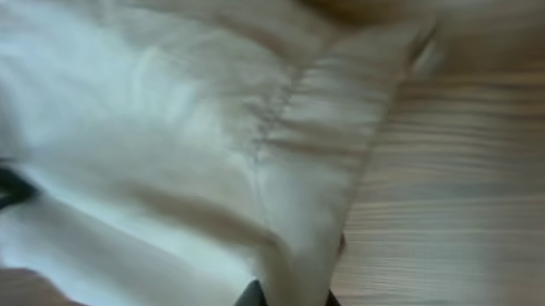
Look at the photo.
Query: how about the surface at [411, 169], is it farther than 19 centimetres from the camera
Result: Yes
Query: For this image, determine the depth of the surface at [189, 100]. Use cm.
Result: About 33.3 centimetres
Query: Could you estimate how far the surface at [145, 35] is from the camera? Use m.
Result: About 0.336 metres
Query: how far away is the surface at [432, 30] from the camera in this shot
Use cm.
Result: About 28.6 centimetres
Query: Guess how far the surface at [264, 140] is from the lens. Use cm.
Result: About 31.7 centimetres
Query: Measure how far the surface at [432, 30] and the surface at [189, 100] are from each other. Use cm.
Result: About 16.3 centimetres
